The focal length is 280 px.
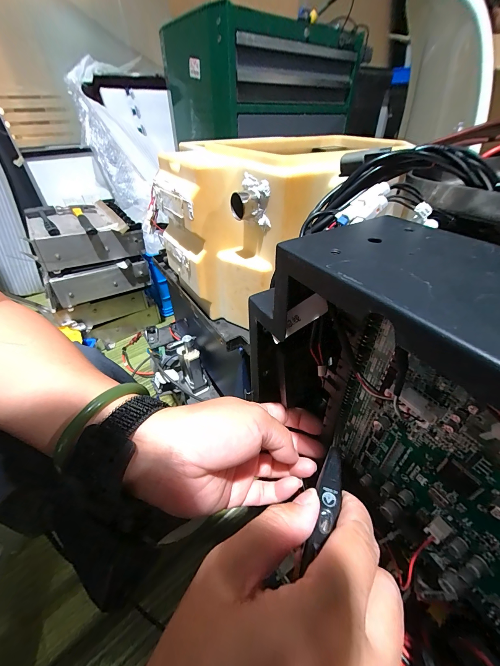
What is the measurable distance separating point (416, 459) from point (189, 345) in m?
0.476

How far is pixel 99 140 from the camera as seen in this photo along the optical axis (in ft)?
4.246

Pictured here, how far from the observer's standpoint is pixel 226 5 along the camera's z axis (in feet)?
2.573

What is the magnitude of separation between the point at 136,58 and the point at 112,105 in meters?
0.241

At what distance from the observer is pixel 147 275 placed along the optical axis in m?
0.857

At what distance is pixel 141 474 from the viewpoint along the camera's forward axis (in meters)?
0.146

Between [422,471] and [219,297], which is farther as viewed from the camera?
[219,297]

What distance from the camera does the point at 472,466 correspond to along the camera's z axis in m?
0.119

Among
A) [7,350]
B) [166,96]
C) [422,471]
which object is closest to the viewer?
[422,471]

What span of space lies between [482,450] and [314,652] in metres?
0.095

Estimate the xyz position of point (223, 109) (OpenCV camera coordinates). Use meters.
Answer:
(-0.096, -0.823, 1.013)

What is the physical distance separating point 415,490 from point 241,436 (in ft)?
0.335

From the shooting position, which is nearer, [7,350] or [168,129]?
[7,350]

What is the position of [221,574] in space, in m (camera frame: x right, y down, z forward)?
(-0.011, 0.091, 0.104)

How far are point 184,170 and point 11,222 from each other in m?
1.220

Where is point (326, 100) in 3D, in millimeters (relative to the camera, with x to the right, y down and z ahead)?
(342, -1042, 1233)

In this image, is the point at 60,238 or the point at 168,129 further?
the point at 168,129

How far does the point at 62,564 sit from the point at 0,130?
4.979 feet

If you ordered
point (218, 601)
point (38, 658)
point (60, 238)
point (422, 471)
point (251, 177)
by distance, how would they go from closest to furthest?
point (218, 601) < point (422, 471) < point (251, 177) < point (38, 658) < point (60, 238)

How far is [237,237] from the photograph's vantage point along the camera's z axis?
0.385 meters

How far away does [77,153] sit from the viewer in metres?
1.331

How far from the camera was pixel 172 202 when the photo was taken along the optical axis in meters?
0.370

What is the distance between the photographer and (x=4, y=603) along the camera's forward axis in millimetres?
460
